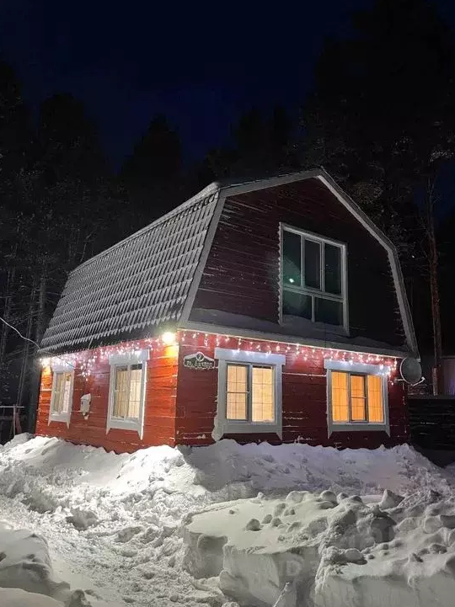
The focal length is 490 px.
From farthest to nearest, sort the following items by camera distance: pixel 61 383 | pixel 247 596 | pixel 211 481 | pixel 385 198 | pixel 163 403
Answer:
pixel 385 198 > pixel 61 383 > pixel 163 403 > pixel 211 481 > pixel 247 596

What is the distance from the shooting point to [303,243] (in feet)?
42.7

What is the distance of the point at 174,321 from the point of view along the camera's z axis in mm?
9970

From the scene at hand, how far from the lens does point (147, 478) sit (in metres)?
9.02

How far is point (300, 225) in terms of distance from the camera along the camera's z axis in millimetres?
12989

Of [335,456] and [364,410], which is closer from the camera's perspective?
[335,456]

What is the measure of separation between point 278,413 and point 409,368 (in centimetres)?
481

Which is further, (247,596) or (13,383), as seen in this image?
(13,383)

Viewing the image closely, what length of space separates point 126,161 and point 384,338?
87.1 ft

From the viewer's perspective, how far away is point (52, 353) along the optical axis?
1558 centimetres

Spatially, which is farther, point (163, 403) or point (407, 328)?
point (407, 328)

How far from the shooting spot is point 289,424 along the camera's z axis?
11909 mm

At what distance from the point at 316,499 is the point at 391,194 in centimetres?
2221

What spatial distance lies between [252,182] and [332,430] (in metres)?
6.74

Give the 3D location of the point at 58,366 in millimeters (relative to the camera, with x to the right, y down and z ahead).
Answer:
(-5437, 2034, 15731)

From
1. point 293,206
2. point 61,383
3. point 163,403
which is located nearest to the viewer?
point 163,403

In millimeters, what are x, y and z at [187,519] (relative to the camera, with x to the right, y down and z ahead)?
(-524, 2840, 6388)

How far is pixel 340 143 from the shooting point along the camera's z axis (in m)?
24.6

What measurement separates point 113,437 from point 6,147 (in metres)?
19.5

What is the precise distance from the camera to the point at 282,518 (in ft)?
17.5

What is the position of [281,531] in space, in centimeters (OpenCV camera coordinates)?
(55, 234, 498)

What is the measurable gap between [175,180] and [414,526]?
1277 inches

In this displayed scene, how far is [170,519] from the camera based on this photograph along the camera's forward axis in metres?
7.40
